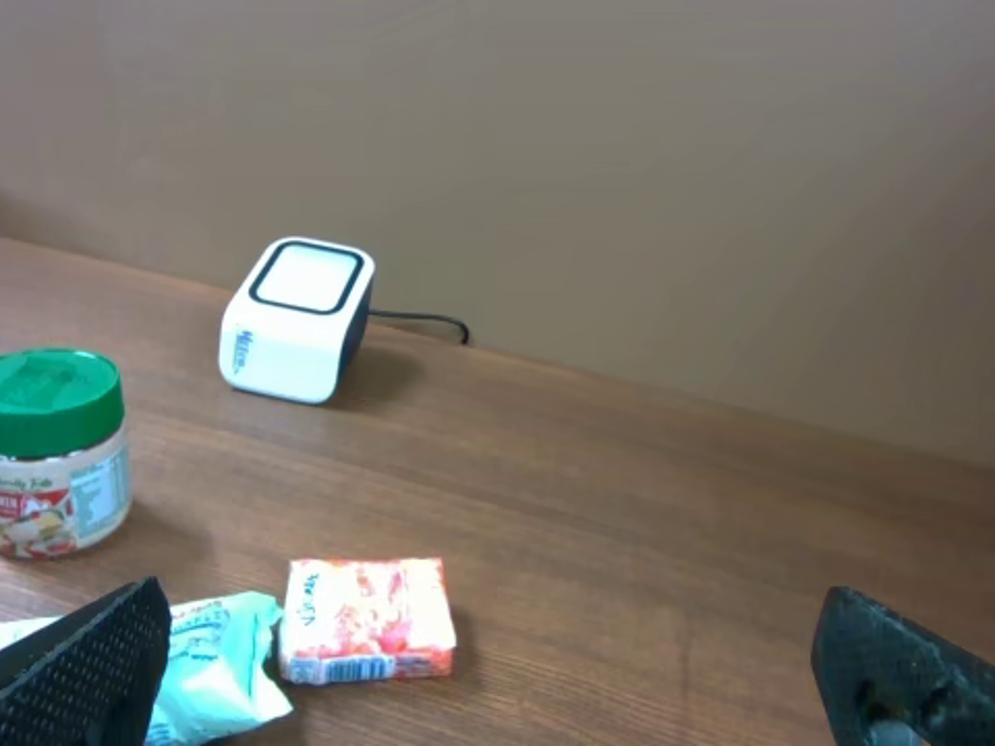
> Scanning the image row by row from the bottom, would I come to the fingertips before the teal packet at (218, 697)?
No.
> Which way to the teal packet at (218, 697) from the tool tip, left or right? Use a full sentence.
With respect to the fingers, the teal packet at (218, 697) is located on the left.
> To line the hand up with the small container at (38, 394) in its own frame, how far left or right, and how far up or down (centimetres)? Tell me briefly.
Shift 20.7cm to the left and 6.4cm down.
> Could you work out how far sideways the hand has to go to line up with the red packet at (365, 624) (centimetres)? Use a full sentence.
The left/right displacement of the red packet at (365, 624) relative to the tool tip is 5.5cm to the left.
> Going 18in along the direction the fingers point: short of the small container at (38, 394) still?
no
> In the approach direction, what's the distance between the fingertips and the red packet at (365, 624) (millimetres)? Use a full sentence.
Looking down the gripper's axis, the fingertips are behind the red packet at (365, 624) by 144mm.
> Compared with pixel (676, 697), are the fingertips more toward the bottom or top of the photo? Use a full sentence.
The fingertips are closer to the top edge than pixel (676, 697).
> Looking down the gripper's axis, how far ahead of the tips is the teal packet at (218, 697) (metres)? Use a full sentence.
The approach-axis offset between the TCP and the teal packet at (218, 697) is 0.095m.
